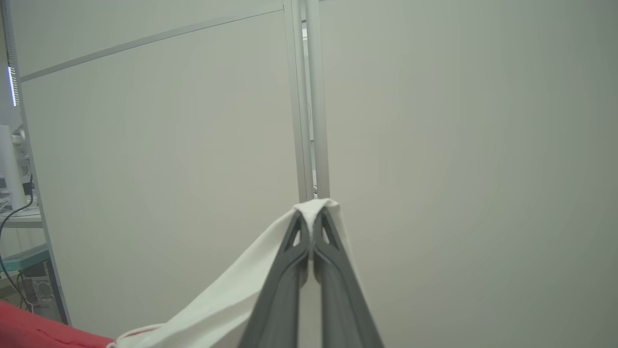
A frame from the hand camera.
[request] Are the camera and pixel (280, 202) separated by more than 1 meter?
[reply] No
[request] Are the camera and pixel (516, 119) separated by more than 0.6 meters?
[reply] No
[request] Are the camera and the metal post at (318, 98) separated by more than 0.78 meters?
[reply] No
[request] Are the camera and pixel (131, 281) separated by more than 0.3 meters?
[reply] Yes
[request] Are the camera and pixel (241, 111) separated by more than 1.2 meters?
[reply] No
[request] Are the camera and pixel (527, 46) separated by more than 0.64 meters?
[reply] No
